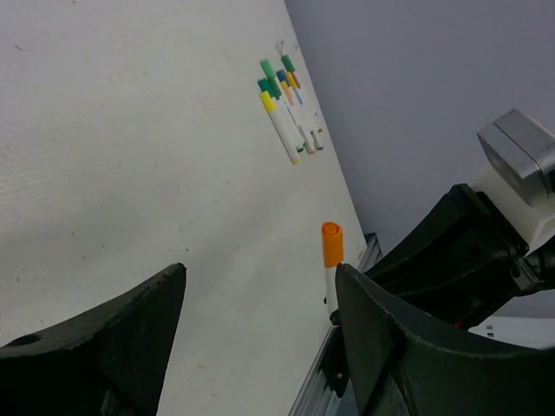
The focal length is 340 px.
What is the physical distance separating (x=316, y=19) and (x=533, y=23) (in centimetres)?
37.0

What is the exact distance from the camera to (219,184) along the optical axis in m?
0.389

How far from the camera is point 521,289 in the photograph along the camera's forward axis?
194 mm

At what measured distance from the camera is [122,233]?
0.277 m

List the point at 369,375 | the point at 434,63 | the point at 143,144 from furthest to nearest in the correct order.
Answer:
the point at 434,63 → the point at 143,144 → the point at 369,375

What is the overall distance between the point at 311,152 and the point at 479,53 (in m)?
0.339

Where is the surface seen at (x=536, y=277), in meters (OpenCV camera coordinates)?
(0.145, 0.038, 0.191)

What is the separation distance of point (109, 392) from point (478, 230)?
0.206 metres

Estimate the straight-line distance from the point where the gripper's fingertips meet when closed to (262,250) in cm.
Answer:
28.7

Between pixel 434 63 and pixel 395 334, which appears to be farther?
pixel 434 63

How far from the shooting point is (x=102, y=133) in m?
0.278

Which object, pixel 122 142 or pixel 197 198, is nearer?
pixel 122 142

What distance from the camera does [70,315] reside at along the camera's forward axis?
9.16 inches

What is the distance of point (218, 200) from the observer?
1.250ft

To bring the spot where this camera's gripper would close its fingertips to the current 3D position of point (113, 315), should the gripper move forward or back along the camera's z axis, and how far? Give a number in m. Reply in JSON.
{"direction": "back", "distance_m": 0.062}

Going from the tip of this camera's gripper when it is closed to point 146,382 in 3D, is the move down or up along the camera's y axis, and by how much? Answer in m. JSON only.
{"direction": "down", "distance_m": 0.028}

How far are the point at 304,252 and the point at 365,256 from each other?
10.43 inches

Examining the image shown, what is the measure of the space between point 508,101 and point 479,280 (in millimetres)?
529

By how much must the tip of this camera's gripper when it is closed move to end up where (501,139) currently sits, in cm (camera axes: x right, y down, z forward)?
(12.6, -6.3, 3.1)

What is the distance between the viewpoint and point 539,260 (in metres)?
0.232

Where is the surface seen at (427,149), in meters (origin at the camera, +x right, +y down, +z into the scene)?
(0.293, -0.124, 0.681)

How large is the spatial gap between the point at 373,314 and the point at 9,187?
9.44 inches

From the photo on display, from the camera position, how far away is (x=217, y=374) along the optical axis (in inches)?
13.11

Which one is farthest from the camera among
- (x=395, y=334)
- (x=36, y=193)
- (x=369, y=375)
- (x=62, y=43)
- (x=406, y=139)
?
(x=406, y=139)

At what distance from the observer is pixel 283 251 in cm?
47.5

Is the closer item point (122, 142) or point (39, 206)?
point (39, 206)

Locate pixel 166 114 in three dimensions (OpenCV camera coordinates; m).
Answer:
(-0.118, -0.097, 0.340)
